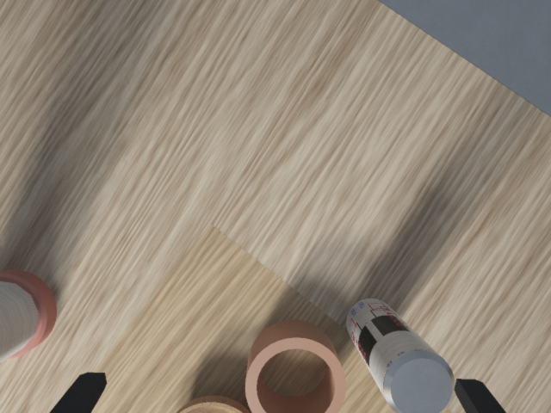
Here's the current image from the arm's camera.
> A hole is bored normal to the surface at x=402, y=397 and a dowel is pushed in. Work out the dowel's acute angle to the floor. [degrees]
90 deg
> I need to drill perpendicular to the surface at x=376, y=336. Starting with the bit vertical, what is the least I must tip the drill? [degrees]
90 deg
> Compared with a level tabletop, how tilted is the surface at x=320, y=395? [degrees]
90 deg
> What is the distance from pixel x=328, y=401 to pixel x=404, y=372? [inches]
5.0 inches
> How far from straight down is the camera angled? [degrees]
3 deg
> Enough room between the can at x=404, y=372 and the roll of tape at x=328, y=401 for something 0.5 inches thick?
Yes
